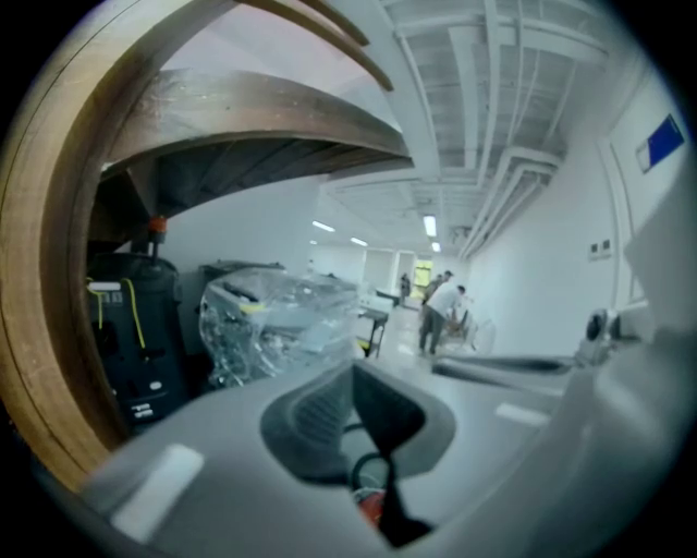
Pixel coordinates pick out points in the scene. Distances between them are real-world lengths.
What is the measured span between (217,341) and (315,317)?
0.41 meters

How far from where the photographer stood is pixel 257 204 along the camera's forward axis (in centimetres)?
143.7

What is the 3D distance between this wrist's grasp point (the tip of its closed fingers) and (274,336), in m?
0.44

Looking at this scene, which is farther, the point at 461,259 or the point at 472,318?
the point at 461,259

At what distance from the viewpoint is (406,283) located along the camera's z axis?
4.38 metres

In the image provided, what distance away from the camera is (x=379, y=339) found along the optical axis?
2.44 metres

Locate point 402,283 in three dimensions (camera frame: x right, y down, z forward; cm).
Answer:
(147.5, 14.9, 442.8)

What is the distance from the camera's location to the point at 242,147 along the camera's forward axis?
47.5cm

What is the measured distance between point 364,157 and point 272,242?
128.5cm

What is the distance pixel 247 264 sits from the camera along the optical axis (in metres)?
1.16

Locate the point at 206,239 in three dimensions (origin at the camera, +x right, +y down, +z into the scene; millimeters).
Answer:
(-1187, -328, 1094)

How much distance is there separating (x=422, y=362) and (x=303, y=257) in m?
2.49

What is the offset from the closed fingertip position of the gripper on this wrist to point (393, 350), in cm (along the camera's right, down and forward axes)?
(79.1, 124.0, 265.1)

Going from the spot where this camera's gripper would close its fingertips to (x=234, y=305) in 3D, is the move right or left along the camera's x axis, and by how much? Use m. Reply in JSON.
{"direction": "left", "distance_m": 0.345}

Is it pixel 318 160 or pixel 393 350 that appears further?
pixel 393 350

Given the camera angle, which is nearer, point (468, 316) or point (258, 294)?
point (258, 294)

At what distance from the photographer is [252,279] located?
0.61 metres

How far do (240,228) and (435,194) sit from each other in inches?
111.33

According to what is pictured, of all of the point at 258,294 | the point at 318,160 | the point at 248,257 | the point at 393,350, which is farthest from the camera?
the point at 393,350

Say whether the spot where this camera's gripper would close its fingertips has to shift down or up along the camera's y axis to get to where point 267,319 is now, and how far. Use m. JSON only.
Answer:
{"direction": "down", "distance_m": 0.060}

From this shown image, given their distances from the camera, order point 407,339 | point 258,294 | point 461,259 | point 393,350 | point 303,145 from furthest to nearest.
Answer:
point 461,259
point 407,339
point 393,350
point 303,145
point 258,294

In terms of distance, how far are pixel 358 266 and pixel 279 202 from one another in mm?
3098

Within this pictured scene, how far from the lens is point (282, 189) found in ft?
5.40

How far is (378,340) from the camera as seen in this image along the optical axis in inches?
96.54

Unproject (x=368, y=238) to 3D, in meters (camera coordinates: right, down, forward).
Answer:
(0.504, -1.050, 4.169)

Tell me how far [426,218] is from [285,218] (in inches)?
93.57

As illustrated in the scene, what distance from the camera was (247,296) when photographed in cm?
46.8
